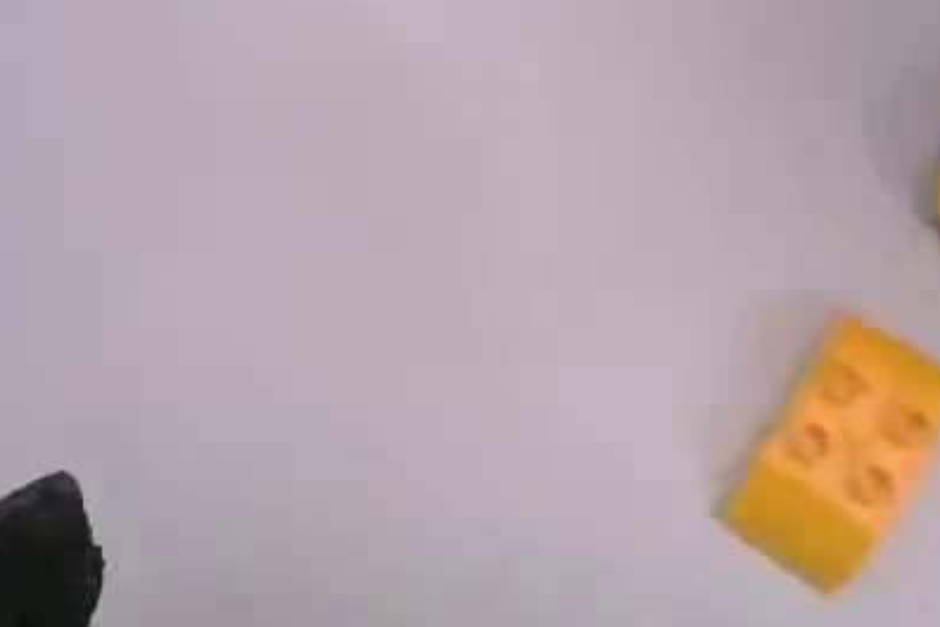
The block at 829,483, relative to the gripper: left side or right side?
Right.
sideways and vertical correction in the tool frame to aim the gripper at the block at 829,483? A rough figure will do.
6 centimeters to the right, then 8 centimeters down.
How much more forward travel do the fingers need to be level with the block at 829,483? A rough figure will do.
About 9 centimeters.
